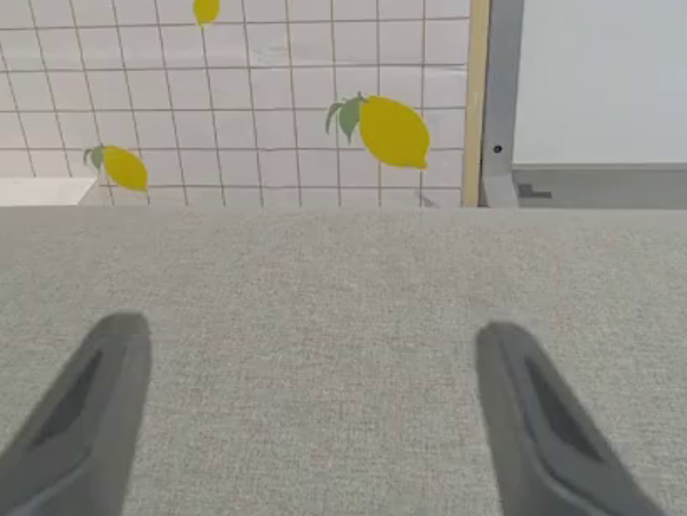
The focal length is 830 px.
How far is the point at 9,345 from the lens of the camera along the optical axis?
326mm

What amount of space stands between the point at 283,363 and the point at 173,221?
13.1 centimetres

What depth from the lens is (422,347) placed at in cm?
34.1

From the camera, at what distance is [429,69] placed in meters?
0.837

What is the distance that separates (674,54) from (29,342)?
2.788 ft

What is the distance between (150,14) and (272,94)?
0.150 meters

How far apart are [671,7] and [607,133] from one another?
0.157 metres

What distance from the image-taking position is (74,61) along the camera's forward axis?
866mm

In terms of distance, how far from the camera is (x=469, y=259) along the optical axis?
15.42 inches

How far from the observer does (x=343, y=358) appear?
0.333m

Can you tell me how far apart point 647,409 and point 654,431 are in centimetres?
1.1

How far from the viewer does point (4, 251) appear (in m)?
0.396

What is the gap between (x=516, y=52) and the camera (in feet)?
2.927

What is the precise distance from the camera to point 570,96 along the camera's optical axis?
997mm

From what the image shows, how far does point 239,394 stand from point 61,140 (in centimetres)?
69.3

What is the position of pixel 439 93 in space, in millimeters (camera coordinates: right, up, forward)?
(96, 166, 849)

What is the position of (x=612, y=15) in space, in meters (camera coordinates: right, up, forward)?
(0.298, 0.269, 0.944)

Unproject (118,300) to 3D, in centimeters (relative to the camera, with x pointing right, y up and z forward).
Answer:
(-9.8, -1.9, 35.4)
